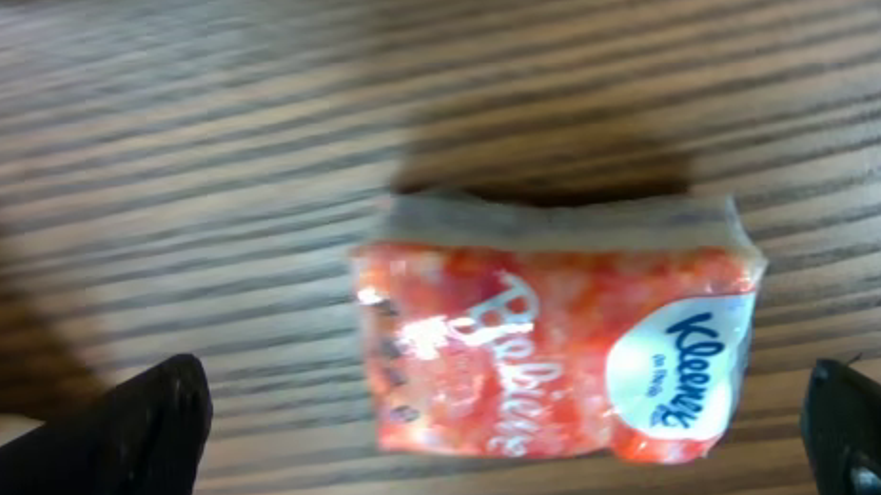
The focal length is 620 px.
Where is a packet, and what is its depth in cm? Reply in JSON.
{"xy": [560, 316], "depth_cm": 10.6}
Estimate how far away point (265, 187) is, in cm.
13.6
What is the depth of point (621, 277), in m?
0.104
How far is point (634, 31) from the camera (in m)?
0.117
